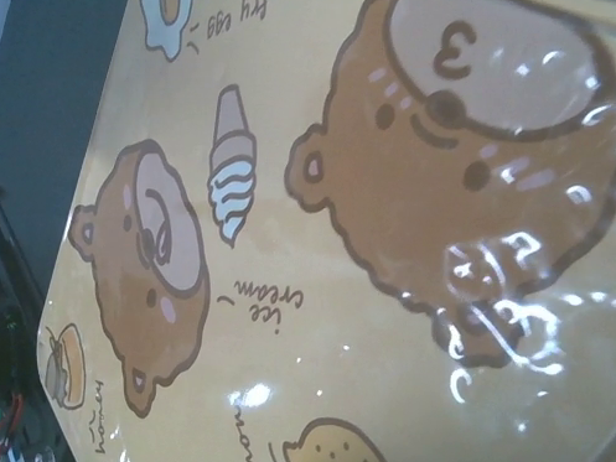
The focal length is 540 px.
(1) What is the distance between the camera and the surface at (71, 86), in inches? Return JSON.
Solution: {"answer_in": 13.8}
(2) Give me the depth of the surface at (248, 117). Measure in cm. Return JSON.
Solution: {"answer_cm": 13.1}
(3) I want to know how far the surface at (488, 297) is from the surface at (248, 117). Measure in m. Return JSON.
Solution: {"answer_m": 0.074}
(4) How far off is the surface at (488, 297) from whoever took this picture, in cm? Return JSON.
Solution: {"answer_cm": 8.4}
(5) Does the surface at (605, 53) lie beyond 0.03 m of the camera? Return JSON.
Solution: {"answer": true}
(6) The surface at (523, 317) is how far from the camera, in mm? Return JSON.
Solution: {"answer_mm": 80}
